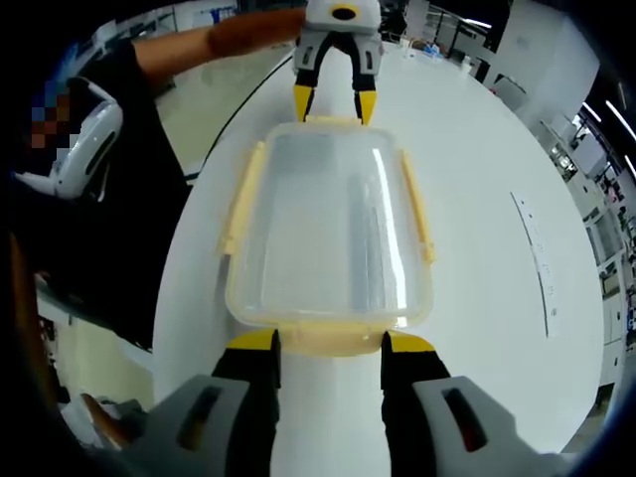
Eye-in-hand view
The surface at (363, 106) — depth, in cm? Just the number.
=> 19.0
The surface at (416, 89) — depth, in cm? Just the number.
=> 46.6
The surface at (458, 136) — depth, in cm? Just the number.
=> 35.9
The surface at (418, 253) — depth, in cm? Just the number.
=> 15.2
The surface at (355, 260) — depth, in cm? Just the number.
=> 21.5
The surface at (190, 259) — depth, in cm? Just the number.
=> 20.5
